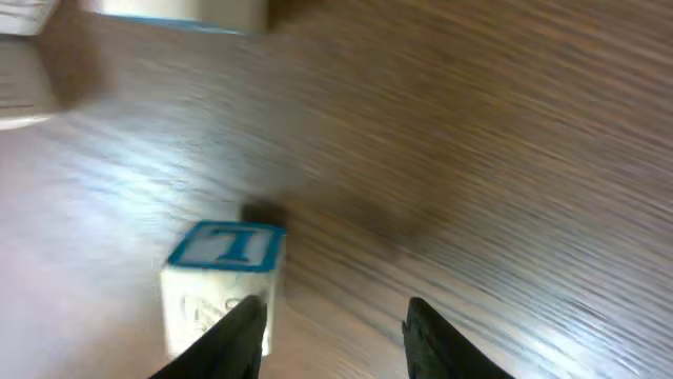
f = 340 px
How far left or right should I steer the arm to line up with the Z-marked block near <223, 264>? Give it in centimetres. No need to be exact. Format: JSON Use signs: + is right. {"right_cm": -3}
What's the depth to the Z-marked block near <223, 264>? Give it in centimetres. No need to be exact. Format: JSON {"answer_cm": 10}
